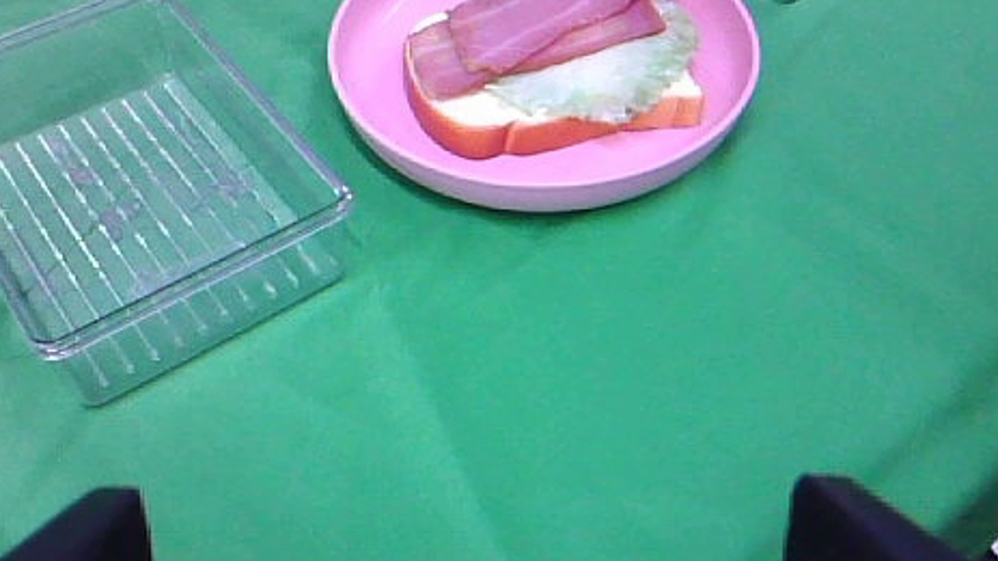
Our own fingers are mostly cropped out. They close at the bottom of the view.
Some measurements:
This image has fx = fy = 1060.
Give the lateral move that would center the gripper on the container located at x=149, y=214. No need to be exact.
Roughly 14 cm to the left for the container located at x=149, y=214.
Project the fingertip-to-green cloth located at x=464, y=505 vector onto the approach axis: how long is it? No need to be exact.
Around 24 cm forward.
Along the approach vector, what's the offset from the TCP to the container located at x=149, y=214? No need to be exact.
About 37 cm.
